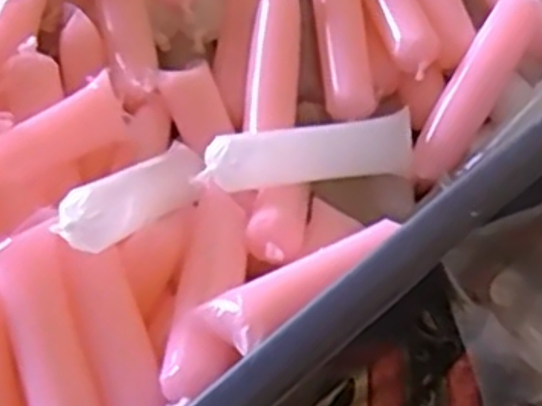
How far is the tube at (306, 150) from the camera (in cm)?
43.0
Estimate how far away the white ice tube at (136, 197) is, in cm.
38.4
